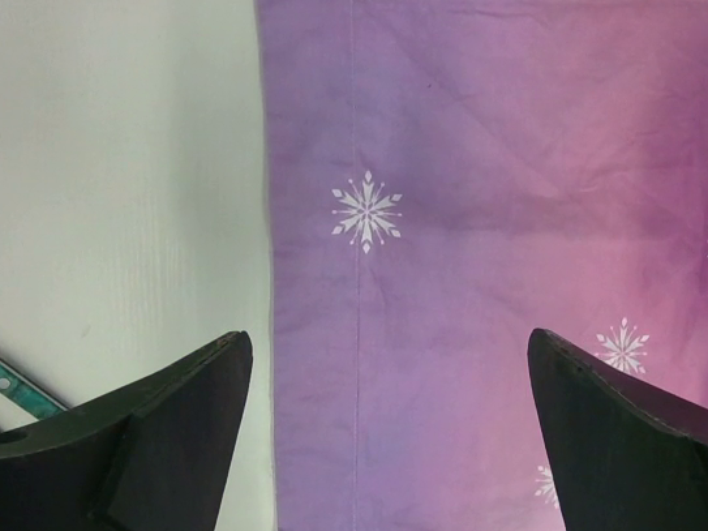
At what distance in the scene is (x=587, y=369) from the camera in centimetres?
10.4

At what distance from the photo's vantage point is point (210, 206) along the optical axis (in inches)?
10.95

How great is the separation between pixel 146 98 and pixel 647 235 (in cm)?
29.0

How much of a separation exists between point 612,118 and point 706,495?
0.27m

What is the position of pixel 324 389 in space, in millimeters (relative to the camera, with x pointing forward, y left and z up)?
(296, 17, -72)

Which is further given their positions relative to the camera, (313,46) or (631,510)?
(313,46)

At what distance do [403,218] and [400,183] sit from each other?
0.76 inches

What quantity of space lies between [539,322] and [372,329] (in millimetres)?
100

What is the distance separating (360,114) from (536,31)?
0.11m

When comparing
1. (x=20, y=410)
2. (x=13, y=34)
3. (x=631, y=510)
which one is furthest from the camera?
(x=20, y=410)

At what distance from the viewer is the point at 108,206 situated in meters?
0.28

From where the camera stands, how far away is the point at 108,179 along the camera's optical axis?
0.27 m

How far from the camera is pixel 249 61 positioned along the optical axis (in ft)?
0.88

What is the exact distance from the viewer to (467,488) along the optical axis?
31.3cm

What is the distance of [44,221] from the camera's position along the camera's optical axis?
274mm

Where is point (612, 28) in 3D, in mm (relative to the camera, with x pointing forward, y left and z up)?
(275, -144, 132)

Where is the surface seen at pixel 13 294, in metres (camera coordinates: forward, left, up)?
(0.279, 0.180, -0.015)

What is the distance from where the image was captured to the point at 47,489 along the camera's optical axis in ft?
0.21

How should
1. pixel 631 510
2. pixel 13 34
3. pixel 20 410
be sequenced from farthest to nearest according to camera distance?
1. pixel 20 410
2. pixel 13 34
3. pixel 631 510

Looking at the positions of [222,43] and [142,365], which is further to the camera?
[142,365]

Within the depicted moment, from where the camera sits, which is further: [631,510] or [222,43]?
[222,43]

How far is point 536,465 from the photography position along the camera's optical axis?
1.034 ft

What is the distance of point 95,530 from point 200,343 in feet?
0.73
